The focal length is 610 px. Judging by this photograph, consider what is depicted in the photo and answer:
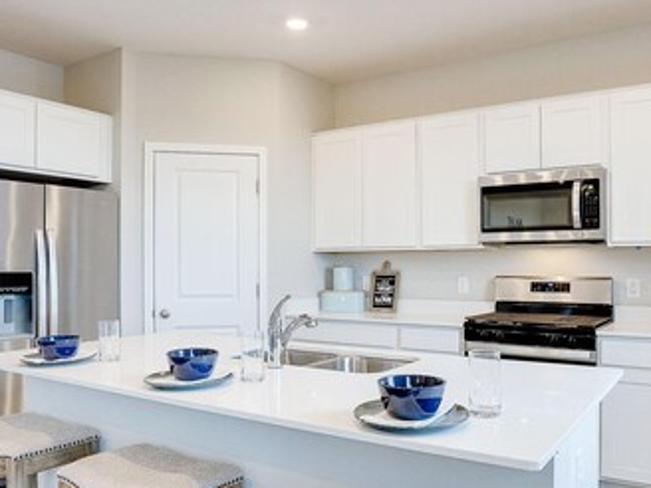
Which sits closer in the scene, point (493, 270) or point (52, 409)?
point (52, 409)

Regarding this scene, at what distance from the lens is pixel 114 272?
411 cm

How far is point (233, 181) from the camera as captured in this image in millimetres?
4372

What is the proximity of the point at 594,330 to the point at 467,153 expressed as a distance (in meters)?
1.43

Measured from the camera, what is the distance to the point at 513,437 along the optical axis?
128 centimetres

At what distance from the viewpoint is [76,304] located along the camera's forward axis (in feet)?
12.7

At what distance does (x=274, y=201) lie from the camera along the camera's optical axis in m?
4.45

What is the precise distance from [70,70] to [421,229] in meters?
2.83

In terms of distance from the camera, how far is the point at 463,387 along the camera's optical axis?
1786 millimetres

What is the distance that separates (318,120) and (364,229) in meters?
1.03

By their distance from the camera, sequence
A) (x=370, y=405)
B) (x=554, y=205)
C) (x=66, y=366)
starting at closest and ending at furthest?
(x=370, y=405), (x=66, y=366), (x=554, y=205)

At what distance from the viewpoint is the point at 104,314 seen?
4.04 m

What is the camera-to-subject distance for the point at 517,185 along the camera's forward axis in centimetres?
372

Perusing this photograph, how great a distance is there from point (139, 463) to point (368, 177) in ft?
9.71

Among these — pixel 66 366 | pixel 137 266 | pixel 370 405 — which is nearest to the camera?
pixel 370 405

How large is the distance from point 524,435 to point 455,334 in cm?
246

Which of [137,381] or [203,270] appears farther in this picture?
[203,270]

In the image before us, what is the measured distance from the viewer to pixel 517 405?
155 centimetres

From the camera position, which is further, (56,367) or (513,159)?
(513,159)

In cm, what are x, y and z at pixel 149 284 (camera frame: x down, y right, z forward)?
(29, -119, 422)

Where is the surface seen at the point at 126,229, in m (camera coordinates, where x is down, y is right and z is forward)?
(-0.09, -1.35, 4.22)

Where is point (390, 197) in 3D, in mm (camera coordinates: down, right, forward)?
(-328, 471, 4331)

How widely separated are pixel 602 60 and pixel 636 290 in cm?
148
